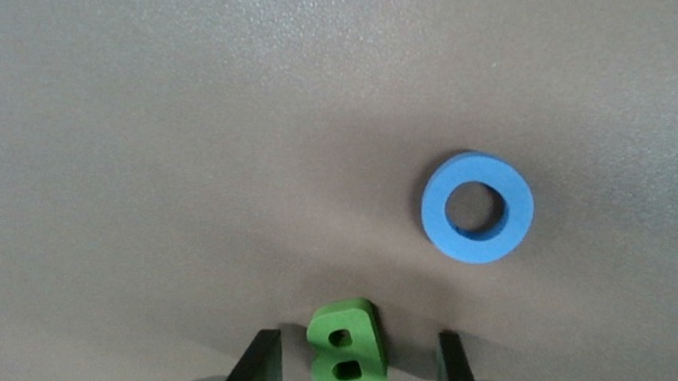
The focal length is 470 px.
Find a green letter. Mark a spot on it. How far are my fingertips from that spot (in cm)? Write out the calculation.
Where the fingertips would meet: at (357, 368), depth ≈ 16.4 cm
Green letter: at (347, 349), depth ≈ 15.2 cm
Forward = object depth - fingertip depth = 15.2 - 16.4 = -1.2 cm
Right of the fingertips ≈ -0.3 cm
Down from the fingertips ≈ -1.1 cm
Straight-line distance = √(forward² + right² + down²) = √((-1.2)² + (-0.3)² + (-1.1)²) = 1.7 cm
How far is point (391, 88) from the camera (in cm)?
13.9
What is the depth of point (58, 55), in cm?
14.6
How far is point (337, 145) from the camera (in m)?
0.14
